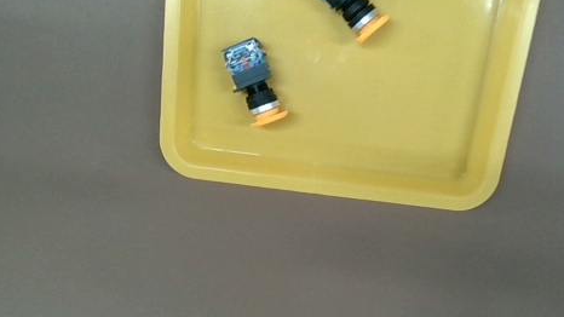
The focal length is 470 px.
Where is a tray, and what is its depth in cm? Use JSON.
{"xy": [402, 116], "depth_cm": 47.0}
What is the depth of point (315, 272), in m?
0.512
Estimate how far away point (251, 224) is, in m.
0.501
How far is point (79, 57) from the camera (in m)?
0.464
